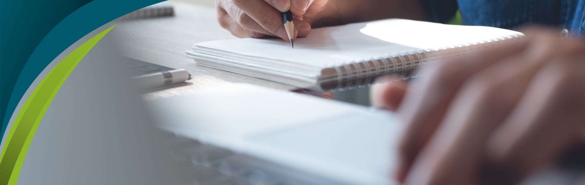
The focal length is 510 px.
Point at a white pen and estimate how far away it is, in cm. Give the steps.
Pixel: (161, 78)
Edges: (133, 82), (188, 74)
Apparent size = √((188 − 133)² + (82 − 74)²) = 56 px
True size ≈ 3.6 cm
Distance from the camera = focal length × true size / apparent size = 510 × 3.6 / 56 = 32.8 cm
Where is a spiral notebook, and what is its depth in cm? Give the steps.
Pixel: (349, 51)
Edges: (187, 56), (522, 35)
Apparent size = √((522 − 187)² + (56 − 35)²) = 336 px
True size ≈ 23.5 cm
Distance from the camera = focal length × true size / apparent size = 510 × 23.5 / 336 = 35.7 cm
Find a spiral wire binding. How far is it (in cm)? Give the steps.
Pixel: (402, 65)
Edges: (337, 79), (523, 35)
Apparent size = √((523 − 337)² + (79 − 35)²) = 191 px
True size ≈ 12.0 cm
Distance from the camera = focal length × true size / apparent size = 510 × 12.0 / 191 = 32.0 cm
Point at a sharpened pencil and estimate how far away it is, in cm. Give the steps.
Pixel: (289, 25)
Edges: (286, 11), (292, 47)
Apparent size = √((292 − 286)² + (47 − 11)²) = 36 px
True size ≈ 3.0 cm
Distance from the camera = focal length × true size / apparent size = 510 × 3.0 / 36 = 42.5 cm
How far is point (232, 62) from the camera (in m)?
0.356
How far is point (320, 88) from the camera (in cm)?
29.9
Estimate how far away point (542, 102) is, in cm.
17.3
